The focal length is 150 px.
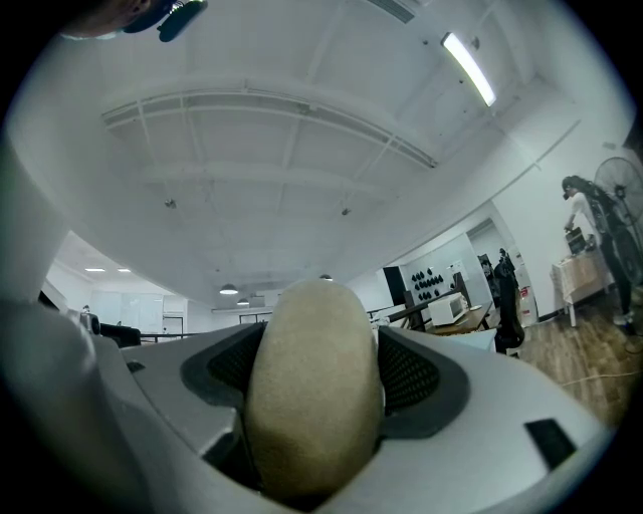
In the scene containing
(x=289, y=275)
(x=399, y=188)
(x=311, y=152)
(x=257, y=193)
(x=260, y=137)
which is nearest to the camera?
(x=260, y=137)

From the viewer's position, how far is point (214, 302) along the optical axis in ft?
19.912

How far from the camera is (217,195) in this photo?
2.601m

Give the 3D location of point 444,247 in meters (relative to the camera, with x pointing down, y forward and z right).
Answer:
(-0.226, 4.022, 3.834)

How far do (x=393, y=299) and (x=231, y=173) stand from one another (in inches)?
210.95

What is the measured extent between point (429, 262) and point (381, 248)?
2100 millimetres

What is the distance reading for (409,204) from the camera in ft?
10.327

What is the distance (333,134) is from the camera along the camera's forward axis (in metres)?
2.025

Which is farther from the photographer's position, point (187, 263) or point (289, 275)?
point (289, 275)

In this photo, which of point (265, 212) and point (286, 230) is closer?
point (265, 212)

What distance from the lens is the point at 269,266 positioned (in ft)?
19.789

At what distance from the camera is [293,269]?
669.9 cm

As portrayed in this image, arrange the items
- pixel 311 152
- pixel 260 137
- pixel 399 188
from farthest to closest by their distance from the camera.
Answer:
pixel 399 188
pixel 311 152
pixel 260 137

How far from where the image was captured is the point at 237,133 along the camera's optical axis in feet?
5.586

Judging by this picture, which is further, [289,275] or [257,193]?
[289,275]

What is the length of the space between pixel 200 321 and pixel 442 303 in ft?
25.287

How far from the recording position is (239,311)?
6.973 metres

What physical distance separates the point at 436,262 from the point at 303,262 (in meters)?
4.946

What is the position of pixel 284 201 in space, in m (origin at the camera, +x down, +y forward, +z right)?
(-1.195, 3.232, -0.847)

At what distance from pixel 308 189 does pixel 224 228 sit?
2.425m

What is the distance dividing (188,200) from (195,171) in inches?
31.90

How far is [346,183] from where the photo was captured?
298.6cm

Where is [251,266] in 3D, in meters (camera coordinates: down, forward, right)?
(0.474, 5.694, -2.824)
